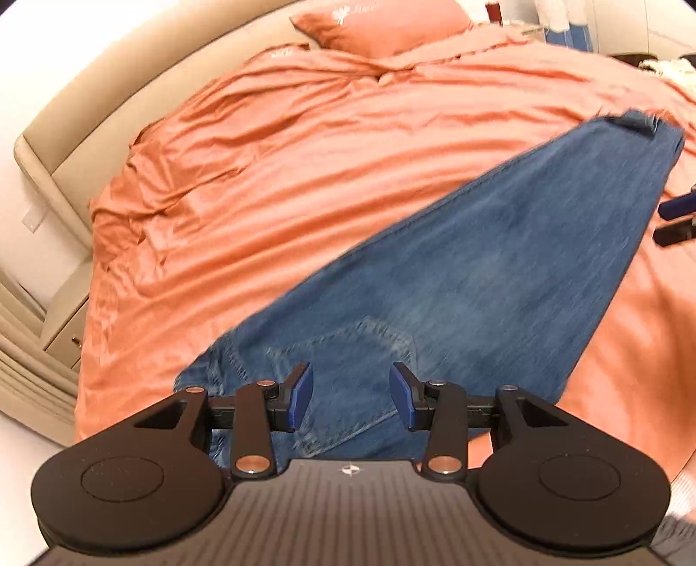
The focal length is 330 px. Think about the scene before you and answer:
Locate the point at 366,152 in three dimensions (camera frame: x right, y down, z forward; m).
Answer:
(0.034, -0.248, 0.588)

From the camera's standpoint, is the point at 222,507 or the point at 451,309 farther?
the point at 451,309

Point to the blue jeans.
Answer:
[471,270]

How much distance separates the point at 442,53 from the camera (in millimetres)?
843

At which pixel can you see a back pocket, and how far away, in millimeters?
(361,349), 334 millimeters

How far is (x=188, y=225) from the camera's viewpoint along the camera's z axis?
656 millimetres

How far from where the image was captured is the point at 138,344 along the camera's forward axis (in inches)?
18.07

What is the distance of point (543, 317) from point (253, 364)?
0.311 meters

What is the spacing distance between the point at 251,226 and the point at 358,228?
0.206m

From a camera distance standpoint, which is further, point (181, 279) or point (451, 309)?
point (181, 279)

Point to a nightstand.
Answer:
(64, 331)

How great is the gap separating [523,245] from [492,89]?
0.503 m

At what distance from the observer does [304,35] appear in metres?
0.975

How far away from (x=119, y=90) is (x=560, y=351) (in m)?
1.399

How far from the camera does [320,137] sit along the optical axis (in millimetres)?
690

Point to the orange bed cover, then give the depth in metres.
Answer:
(304, 152), 0.672 metres

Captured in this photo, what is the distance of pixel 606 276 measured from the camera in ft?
0.902

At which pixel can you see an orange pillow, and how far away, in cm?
(384, 20), 89.2 cm

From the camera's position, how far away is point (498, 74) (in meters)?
0.635

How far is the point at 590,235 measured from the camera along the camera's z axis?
320mm

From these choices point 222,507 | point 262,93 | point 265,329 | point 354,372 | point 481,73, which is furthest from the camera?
point 262,93

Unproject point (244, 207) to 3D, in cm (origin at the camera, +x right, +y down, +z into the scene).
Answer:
(-20.1, -14.9, 60.6)
